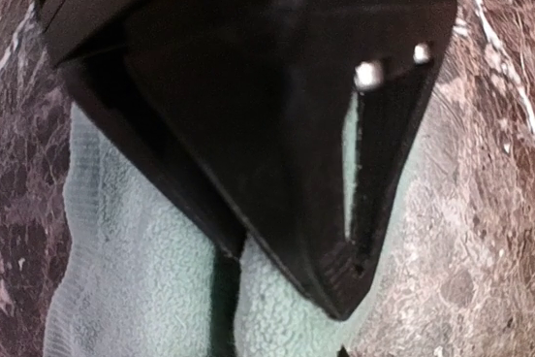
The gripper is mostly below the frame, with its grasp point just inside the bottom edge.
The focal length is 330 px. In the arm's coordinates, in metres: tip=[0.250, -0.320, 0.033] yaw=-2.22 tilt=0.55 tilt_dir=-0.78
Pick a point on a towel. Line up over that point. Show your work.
Towel: pixel (155, 319)
Spot straight below the gripper: (296, 354)
Gap right in the image ≈ -0.039 m
Gap up in the image ≈ 0.015 m
Image right, in the arm's axes = (cos(yaw), sin(yaw)) = (cos(-2.22), sin(-2.22)) = (-0.605, -0.797)
Image up, in the arm's axes = (-sin(yaw), cos(yaw)) = (0.797, -0.605)
Move = gap right × image right + gap up × image up = -0.039 × (-0.605, -0.797) + 0.015 × (0.797, -0.605) = (0.036, 0.022) m
New position = tip + move = (0.250, -0.320) + (0.036, 0.022) = (0.286, -0.298) m
Distance to move = √(0.036² + 0.022²) = 0.042 m
Lined up already (within 0.02 m)? 0.042 ≥ 0.02, so no
